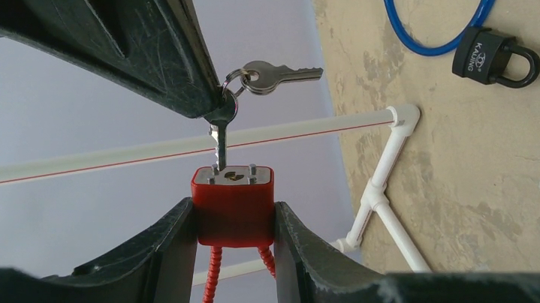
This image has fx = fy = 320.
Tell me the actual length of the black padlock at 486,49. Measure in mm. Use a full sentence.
The span of the black padlock at 486,49 along its longest direction is 85 mm.
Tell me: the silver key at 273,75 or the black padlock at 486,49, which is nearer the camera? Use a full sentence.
Of the silver key at 273,75 and the black padlock at 486,49, the shallower in depth is the silver key.
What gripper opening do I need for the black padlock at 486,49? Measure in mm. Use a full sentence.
The estimated width of the black padlock at 486,49 is 50 mm.
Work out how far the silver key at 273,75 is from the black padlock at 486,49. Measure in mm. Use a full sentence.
Measured in 3D, the distance from the silver key at 273,75 to the black padlock at 486,49 is 345 mm.
